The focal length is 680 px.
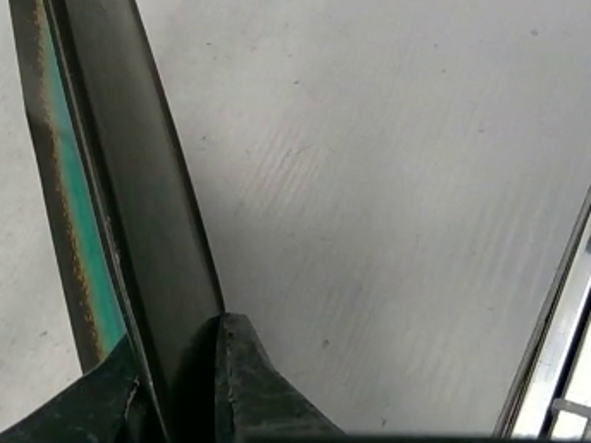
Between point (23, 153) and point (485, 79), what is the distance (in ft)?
0.793

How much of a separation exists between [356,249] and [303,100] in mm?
80

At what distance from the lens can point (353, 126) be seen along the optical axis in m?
0.305

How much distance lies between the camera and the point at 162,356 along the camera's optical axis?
0.106m

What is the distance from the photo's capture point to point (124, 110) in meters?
0.133

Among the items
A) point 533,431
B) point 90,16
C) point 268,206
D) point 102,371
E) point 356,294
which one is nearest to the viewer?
point 102,371

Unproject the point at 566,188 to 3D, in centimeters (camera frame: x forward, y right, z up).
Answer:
(26.6, 10.1, 1.2)

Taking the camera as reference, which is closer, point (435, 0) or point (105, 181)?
point (105, 181)

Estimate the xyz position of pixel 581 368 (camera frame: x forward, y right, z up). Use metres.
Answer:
(0.243, 0.099, -0.051)

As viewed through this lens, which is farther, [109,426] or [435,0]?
[435,0]

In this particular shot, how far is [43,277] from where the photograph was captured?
12.86 inches

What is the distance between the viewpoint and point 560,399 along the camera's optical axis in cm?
24.1

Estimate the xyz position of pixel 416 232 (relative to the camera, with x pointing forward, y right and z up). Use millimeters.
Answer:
(277, 48, -5)

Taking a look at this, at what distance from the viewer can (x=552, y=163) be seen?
0.272m

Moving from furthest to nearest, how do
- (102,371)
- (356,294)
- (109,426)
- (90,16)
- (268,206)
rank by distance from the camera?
(268,206), (356,294), (90,16), (102,371), (109,426)

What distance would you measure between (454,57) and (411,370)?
0.137 metres

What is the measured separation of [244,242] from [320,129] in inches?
2.43

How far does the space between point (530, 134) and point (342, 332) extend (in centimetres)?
10.8

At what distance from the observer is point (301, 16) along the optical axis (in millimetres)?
338

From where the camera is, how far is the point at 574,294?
25.3 centimetres

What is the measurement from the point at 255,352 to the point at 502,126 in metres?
0.201

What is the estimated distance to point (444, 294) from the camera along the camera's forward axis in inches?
10.41

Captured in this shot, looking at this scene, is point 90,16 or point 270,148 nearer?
point 90,16
